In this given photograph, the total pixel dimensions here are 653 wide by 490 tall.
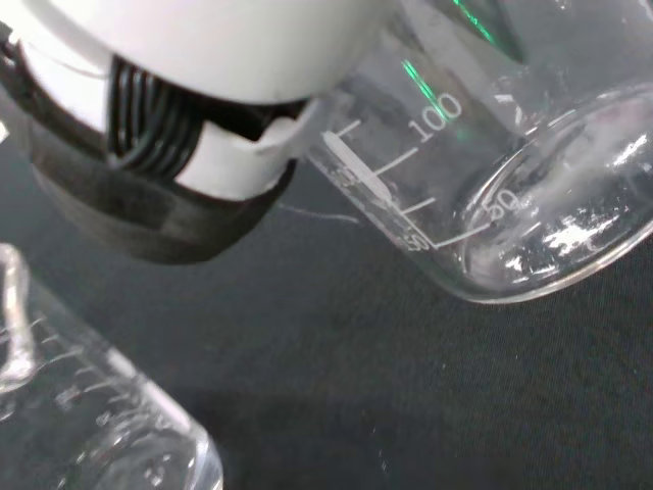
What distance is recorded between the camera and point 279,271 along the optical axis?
283 millimetres

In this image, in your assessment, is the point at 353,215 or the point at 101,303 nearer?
the point at 353,215

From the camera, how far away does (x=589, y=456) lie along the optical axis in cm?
16.4

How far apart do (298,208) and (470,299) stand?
0.403ft

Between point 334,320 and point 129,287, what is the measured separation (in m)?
0.140

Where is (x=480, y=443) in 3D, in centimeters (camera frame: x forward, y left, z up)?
(18.0, -4.3, -5.7)

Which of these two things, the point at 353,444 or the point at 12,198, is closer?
the point at 353,444

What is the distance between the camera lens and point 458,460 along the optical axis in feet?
0.589

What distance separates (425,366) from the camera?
8.19 inches

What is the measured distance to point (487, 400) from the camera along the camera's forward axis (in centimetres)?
18.9

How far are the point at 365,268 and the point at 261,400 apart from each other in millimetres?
68

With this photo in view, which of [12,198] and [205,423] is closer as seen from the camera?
[205,423]

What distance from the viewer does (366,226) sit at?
27.7cm

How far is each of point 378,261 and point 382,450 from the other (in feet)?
0.280

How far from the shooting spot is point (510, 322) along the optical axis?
0.205 metres

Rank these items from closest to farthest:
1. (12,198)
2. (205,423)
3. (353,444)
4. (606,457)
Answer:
(606,457)
(353,444)
(205,423)
(12,198)

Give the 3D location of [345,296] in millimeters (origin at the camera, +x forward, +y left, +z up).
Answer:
(251, -6, -20)

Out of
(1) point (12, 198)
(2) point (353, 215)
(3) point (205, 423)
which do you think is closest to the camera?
(3) point (205, 423)

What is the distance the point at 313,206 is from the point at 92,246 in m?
0.161

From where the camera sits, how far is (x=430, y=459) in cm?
18.4

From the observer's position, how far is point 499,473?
172mm

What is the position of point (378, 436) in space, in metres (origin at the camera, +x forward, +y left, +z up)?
(0.197, -0.015, -0.060)
